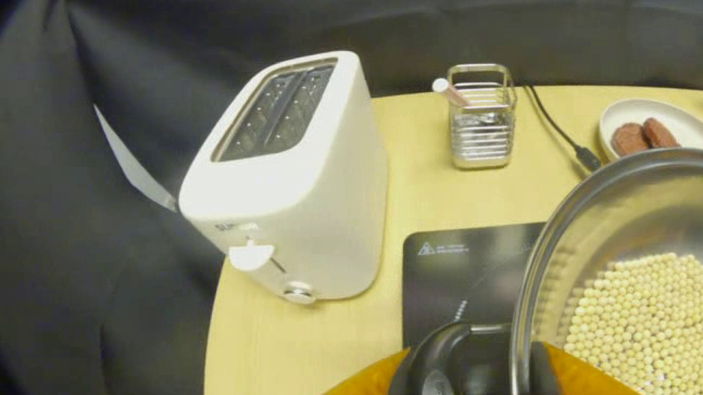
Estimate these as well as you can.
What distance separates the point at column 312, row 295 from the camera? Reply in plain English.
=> The point at column 312, row 295 lies at roughly 30.5 cm from the camera.
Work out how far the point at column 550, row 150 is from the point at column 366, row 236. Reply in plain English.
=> Going straight from the point at column 550, row 150 to the point at column 366, row 236 covers 28.6 cm.
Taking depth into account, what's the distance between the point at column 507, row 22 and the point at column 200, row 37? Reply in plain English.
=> The segment joining the point at column 507, row 22 and the point at column 200, row 37 has a length of 50.4 cm.
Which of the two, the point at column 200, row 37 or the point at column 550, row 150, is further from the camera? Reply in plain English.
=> Between the point at column 550, row 150 and the point at column 200, row 37, the one that lies farther from the camera is the point at column 200, row 37.
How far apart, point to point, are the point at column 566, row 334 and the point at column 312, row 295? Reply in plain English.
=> The vector from the point at column 566, row 334 to the point at column 312, row 295 has a length of 21.5 cm.
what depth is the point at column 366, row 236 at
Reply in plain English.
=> The z-distance from the camera to the point at column 366, row 236 is 30.8 cm.
